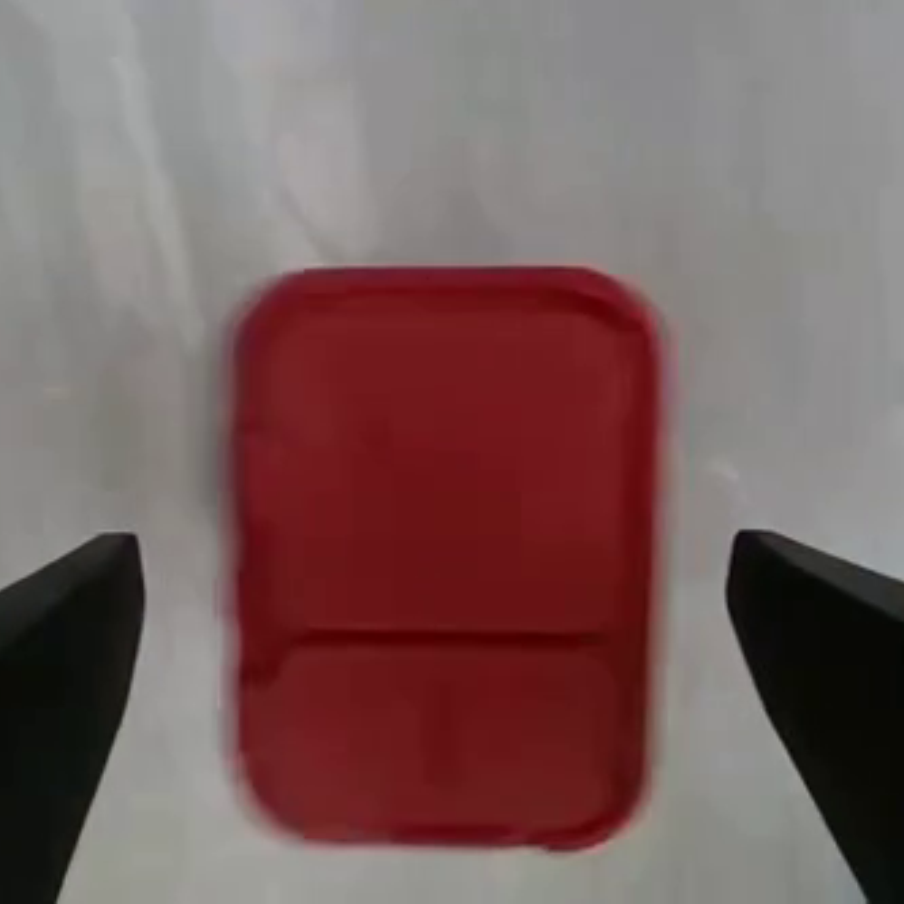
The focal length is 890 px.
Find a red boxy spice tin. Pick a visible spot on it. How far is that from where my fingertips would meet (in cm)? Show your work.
Where the fingertips would meet: at (445, 569), depth: about 10.9 cm
Red boxy spice tin: at (449, 552), depth: about 10.5 cm
Ahead = object depth - fingertip depth = 10.5 - 10.9 = -0.4 cm
Right of the fingertips: about 0.0 cm
Down from the fingertips: about -0.3 cm
Total distance = sqrt(ahead^2 + right^2 + down^2) = sqrt((-0.4)^2 + 0.0^2 + (-0.3)^2) = 0.5 cm
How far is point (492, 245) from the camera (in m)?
0.174
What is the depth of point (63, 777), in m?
0.085
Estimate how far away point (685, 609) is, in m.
0.179
